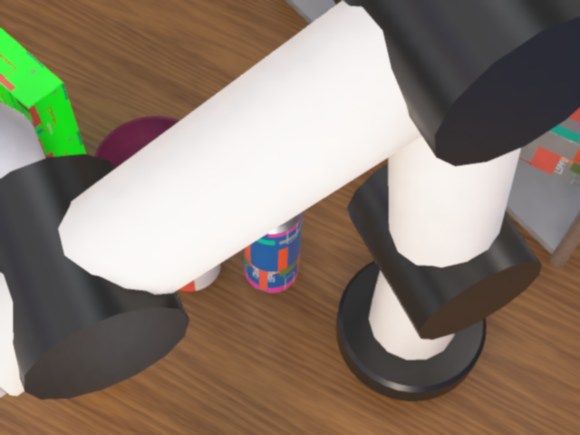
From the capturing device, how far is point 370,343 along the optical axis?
848 mm

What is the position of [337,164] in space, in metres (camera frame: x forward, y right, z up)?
(0.474, 0.024, 0.027)

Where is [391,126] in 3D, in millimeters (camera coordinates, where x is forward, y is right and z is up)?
(457, 50, 44)

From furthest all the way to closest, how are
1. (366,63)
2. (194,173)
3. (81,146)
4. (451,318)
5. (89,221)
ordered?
(81,146) > (451,318) > (89,221) > (194,173) > (366,63)

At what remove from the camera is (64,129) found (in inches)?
33.80

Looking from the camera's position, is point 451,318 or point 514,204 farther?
point 514,204

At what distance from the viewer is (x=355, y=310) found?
2.831 feet

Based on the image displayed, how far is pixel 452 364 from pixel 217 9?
493 millimetres

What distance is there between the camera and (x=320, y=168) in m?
0.474

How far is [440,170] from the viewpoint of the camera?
53.1 cm

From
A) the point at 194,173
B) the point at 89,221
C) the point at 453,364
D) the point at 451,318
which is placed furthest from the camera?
the point at 453,364

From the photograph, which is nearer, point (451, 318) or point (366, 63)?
point (366, 63)

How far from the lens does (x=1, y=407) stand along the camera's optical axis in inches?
33.39

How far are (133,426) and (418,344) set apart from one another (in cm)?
26.6

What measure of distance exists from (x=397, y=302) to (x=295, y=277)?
17.1 centimetres

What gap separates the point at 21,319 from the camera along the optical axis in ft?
1.751

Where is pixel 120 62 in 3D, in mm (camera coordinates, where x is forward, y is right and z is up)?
(1032, -186, 170)

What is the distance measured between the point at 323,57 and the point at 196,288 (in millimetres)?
478

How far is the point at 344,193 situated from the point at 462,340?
0.202 meters

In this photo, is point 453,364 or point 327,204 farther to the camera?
point 327,204

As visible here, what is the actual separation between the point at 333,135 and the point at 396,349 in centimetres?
41.0

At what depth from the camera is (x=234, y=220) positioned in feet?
1.634

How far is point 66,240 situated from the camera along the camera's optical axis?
53.8cm
